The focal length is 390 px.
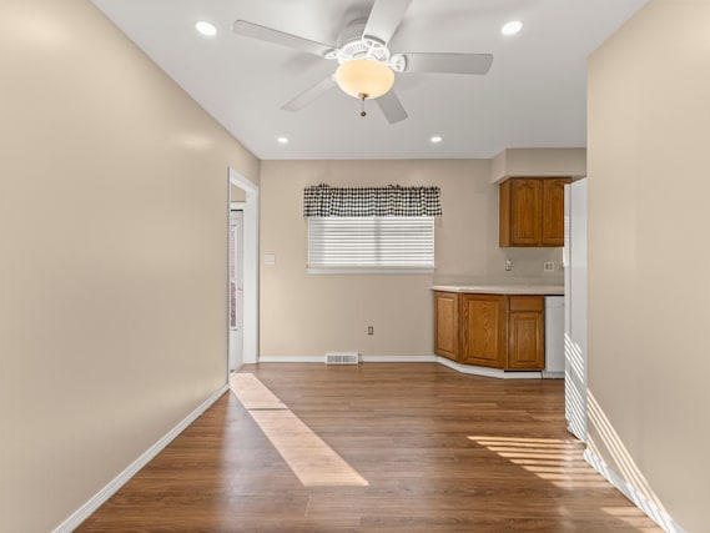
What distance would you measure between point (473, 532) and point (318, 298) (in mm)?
3395

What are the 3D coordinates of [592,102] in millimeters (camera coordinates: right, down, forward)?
(1464, -1008, 2372)

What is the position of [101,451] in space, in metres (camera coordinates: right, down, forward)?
(-1.30, 0.95, 2.04)

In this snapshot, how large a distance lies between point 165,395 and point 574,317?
2927mm

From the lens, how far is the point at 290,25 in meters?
2.12

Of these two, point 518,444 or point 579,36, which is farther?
point 518,444

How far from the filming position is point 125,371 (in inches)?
88.6

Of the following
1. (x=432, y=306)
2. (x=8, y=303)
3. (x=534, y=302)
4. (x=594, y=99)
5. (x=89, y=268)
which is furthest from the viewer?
(x=432, y=306)

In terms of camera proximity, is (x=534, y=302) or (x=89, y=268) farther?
(x=534, y=302)

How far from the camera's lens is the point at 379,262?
491 centimetres

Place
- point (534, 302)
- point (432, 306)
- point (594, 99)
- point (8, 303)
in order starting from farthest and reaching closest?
point (432, 306) → point (534, 302) → point (594, 99) → point (8, 303)

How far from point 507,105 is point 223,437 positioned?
336cm

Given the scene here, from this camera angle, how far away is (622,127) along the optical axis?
208cm

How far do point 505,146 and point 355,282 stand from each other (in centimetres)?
236

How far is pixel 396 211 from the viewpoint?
15.8 ft

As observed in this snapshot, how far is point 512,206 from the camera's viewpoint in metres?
4.59

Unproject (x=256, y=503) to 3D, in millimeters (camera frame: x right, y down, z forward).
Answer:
(-501, 1213, 2012)

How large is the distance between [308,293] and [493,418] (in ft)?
8.65

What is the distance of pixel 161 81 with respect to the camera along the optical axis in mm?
2627

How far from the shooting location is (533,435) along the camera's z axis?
9.13 ft

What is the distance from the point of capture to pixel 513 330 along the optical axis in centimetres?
413

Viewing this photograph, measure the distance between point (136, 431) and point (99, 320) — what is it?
30.3 inches
